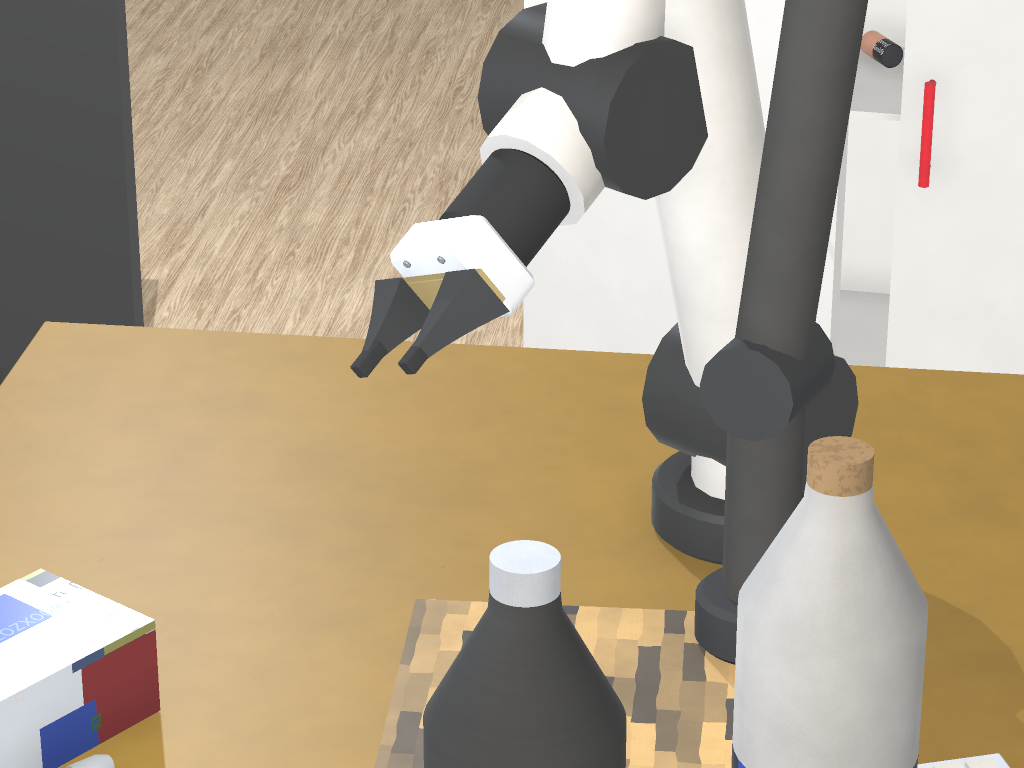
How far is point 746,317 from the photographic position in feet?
5.44

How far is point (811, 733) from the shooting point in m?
1.31

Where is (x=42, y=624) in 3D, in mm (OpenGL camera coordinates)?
(-271, -139, -1655)

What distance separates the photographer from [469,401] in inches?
81.76

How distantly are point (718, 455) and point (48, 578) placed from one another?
1.425 feet

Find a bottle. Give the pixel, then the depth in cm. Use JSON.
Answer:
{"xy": [831, 631], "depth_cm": 129.1}

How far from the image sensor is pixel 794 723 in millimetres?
1312

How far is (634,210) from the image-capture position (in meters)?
2.89

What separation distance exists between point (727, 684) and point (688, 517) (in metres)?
0.16

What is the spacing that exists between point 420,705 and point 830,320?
3.861 ft

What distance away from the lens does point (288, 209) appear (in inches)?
165.68

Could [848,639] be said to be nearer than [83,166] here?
Yes

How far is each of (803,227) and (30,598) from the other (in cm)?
50.0

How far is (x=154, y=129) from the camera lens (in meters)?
4.52

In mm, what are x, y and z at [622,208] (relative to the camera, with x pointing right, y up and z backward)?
(112, 177, -2897)

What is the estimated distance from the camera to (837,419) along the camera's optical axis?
6.069ft

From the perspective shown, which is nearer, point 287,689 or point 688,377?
point 287,689

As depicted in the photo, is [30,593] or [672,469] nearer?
[30,593]
